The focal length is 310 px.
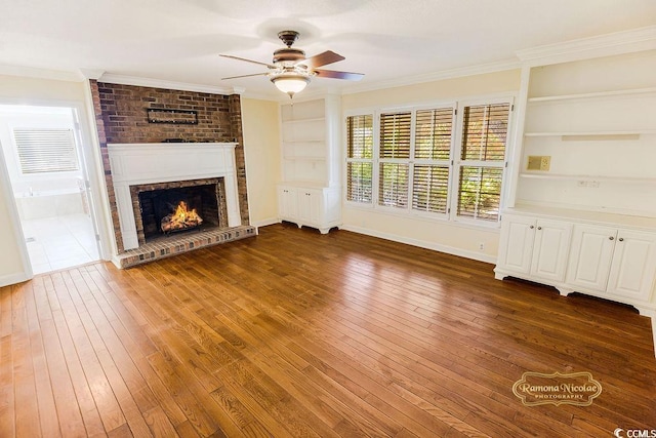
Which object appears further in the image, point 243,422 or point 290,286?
point 290,286

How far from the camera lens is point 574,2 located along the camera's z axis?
2.16 meters

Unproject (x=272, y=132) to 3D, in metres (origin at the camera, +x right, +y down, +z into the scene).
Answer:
(-1.13, -1.73, 6.26)

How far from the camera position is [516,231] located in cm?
363

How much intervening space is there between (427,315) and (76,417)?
2.81 metres

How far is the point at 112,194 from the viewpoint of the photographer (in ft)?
14.3

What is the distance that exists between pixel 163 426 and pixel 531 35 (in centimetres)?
421

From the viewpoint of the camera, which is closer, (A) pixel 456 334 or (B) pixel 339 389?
(B) pixel 339 389

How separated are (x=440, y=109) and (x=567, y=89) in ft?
4.75

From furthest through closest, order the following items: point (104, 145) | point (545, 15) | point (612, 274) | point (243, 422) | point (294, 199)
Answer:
point (294, 199)
point (104, 145)
point (612, 274)
point (545, 15)
point (243, 422)

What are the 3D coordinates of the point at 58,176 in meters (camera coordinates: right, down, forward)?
(-6.42, -1.00, 7.41)

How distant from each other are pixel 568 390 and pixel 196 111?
18.9ft

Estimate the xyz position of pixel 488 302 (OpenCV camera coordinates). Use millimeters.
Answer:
(1701, 880, 3293)

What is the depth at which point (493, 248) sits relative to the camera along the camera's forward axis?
4258 mm

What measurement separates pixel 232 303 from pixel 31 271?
2.88 m

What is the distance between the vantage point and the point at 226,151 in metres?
5.55

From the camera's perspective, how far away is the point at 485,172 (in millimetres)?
4188

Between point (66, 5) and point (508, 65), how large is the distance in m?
4.27

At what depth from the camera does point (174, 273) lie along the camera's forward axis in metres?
4.14

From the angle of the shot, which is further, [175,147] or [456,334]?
[175,147]

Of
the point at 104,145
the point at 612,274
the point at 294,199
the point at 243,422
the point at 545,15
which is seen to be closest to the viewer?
the point at 243,422

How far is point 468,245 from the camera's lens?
450 centimetres

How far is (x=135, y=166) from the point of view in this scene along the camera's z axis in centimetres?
456
